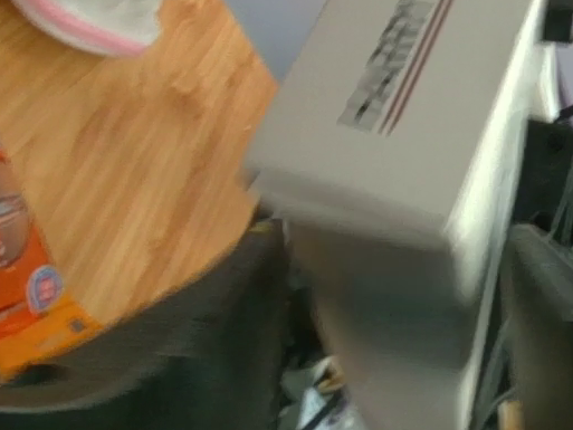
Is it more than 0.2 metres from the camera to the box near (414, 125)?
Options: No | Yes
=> No
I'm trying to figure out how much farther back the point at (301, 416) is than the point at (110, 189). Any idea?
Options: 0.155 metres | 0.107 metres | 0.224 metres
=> 0.107 metres
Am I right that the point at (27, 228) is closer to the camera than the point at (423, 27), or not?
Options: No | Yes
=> No
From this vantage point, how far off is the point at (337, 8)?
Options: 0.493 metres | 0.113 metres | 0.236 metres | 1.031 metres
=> 0.113 metres
